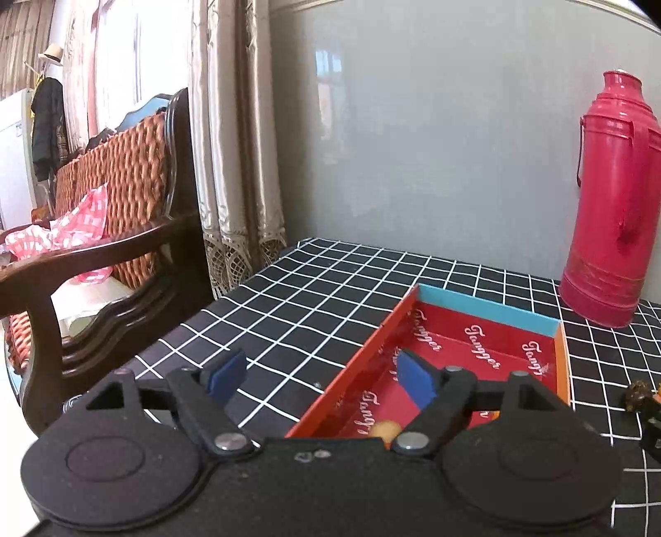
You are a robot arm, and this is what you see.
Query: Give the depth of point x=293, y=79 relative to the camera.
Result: ~54.4 centimeters
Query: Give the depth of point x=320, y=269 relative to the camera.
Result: ~49.4 centimeters
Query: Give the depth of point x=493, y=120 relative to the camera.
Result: ~39.9 centimeters
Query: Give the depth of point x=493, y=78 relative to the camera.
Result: ~36.7 centimeters
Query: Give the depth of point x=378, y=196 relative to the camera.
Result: ~56.0 centimeters
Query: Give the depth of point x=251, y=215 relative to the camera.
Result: ~60.2 centimeters
